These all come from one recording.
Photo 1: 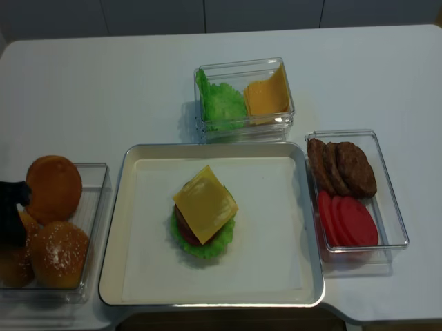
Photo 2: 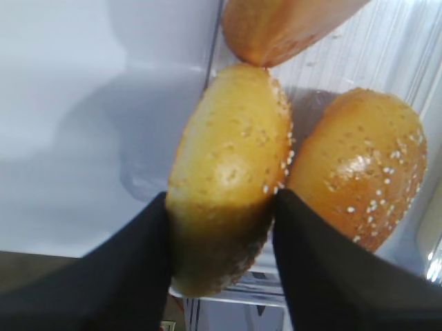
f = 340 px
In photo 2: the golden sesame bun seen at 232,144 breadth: 3.4 cm
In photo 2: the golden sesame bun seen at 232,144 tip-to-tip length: 8.1 cm
